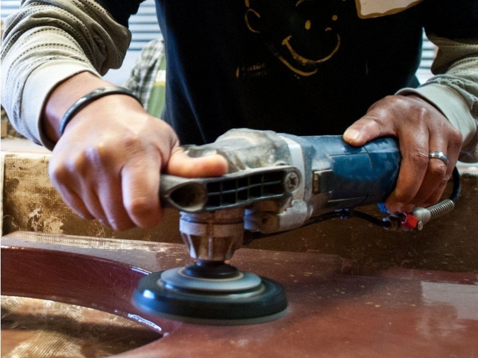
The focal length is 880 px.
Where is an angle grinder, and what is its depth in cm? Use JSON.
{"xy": [262, 210], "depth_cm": 77.5}
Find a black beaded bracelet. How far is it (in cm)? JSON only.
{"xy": [90, 99], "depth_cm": 72.1}
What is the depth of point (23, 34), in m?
0.87
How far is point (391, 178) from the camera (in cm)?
89.4
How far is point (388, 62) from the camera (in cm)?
111.0
